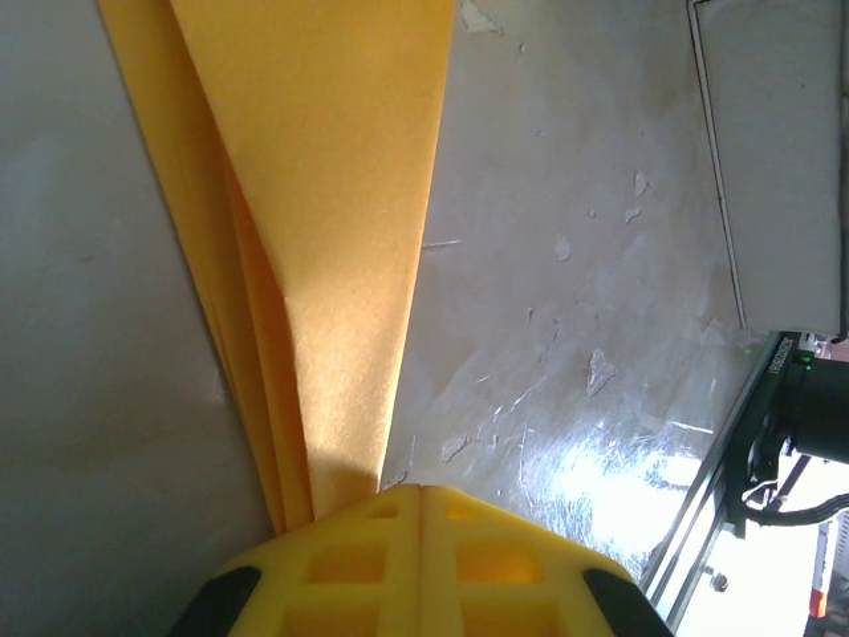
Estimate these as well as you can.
[request] In the gripper's frame, what's the up/down move from the current aim to the layered orange paper near (287, 113) (millimeters)?
[reply] up by 67 millimetres
[request] how far left-right is the layered orange paper near (287, 113) relative to the hand
[millimeters]
[reply] left by 17 millimetres
